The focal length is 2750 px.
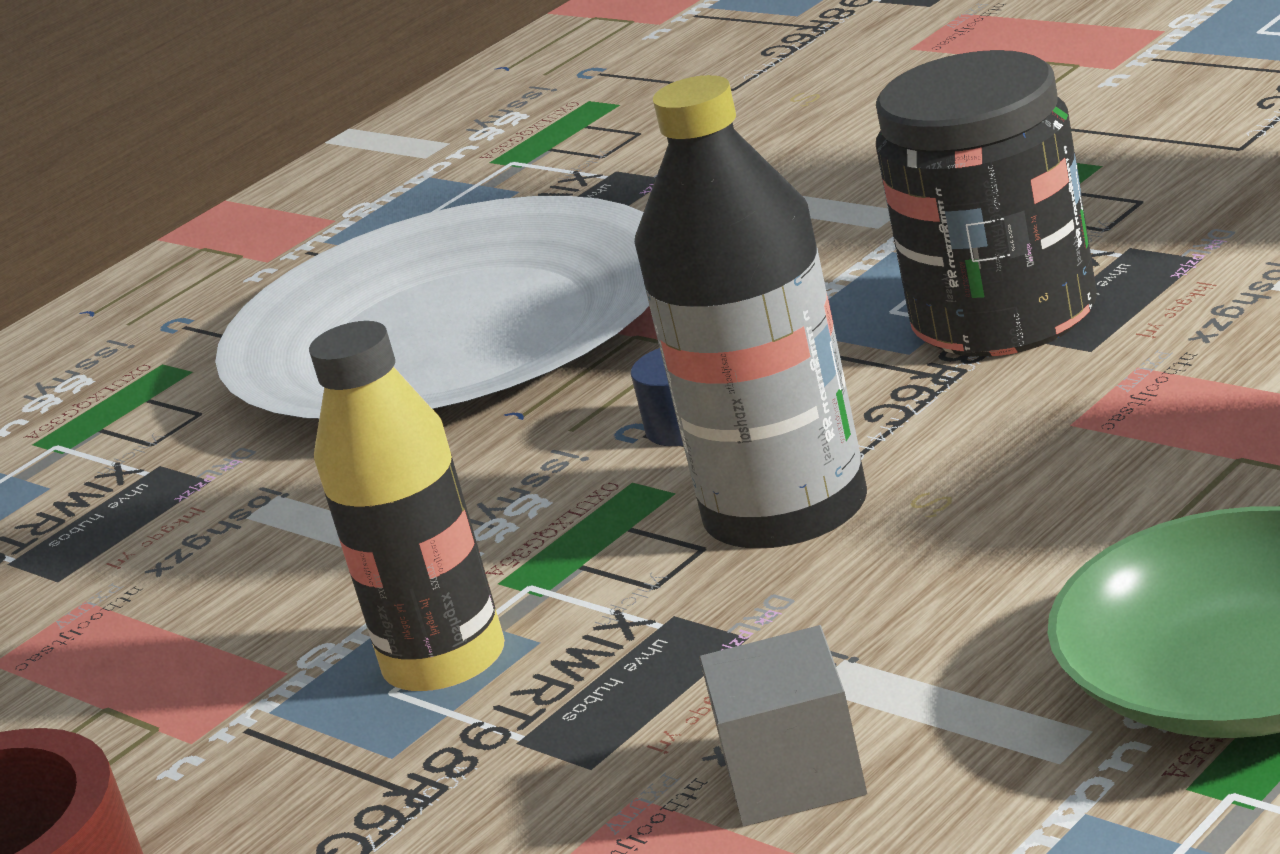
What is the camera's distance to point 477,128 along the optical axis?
1594mm

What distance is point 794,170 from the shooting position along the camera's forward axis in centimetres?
143.8

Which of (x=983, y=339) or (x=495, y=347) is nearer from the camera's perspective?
(x=983, y=339)

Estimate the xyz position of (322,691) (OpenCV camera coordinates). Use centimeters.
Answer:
(-12.6, 10.5, 108.6)

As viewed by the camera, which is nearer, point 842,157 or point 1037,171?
point 1037,171

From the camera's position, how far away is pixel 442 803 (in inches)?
39.37

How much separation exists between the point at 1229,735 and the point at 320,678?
14.72 inches

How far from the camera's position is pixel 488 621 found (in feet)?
3.52

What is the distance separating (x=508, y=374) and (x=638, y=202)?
19.9 cm

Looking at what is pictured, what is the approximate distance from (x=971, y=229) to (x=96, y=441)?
44.6cm

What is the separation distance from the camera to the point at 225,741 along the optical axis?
1070mm

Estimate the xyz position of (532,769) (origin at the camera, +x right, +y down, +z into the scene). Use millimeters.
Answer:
(-39, 125, 1006)

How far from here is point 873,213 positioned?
1369 mm

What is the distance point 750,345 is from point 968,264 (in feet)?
0.52

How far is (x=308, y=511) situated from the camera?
122.3 centimetres

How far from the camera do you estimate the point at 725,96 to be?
1.04m

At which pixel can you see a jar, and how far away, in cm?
(985, 203), 116.7 cm
